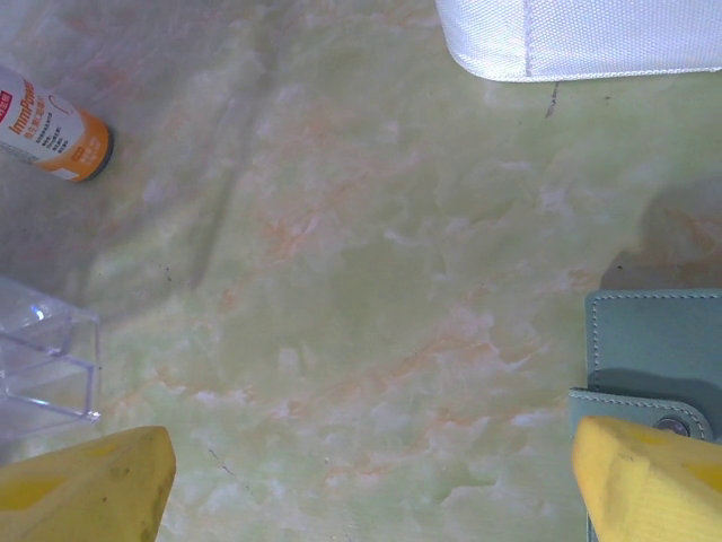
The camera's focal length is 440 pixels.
<question>Is the surface at column 606, row 398 out past 4.8 in from the camera? Answer yes or no.</question>
<answer>yes</answer>
<question>For this image, determine the depth of the surface at column 605, row 49. Use inches. Leave out the unit.</question>
<answer>7.4</answer>
<question>Find the distance between the surface at column 190, row 197 and the camera. Use inches. Leave out the unit.</question>
<answer>11.6</answer>
<question>Distance from camera: which is greater, the surface at column 290, row 331 or the surface at column 107, row 365?</question>
<answer>surface at column 107, row 365</answer>
<question>The surface at column 628, row 431 or the surface at column 72, row 297, farther from camera?</question>
<answer>surface at column 72, row 297</answer>
